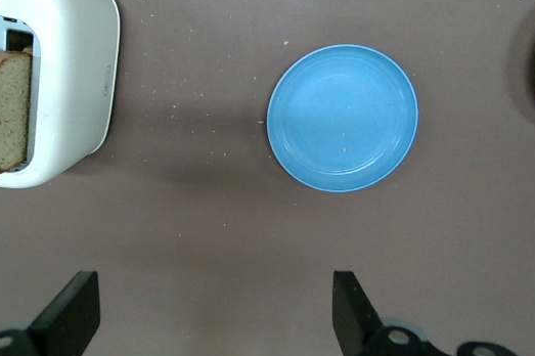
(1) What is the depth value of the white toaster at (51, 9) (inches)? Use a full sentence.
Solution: The white toaster at (51, 9) appears at a camera distance of 14.2 inches.
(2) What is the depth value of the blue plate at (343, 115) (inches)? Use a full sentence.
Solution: The blue plate at (343, 115) appears at a camera distance of 21.1 inches.
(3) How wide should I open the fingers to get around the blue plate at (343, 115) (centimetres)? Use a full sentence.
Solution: Width-wise, the blue plate at (343, 115) comes in at 19.8 centimetres.
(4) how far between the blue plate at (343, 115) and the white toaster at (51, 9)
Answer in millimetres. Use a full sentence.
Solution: As the crow flies, the blue plate at (343, 115) to the white toaster at (51, 9) is 368 millimetres.
